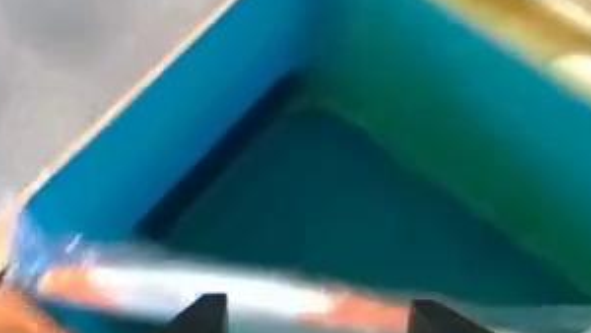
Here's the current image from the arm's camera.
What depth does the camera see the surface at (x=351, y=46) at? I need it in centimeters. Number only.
22.0
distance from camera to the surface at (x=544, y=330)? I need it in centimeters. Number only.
19.1
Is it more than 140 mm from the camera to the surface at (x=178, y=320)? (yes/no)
No.
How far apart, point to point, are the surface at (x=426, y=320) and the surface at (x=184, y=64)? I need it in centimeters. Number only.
10.9
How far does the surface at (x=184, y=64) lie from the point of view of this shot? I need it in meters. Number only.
0.177
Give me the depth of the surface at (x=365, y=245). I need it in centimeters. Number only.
21.4
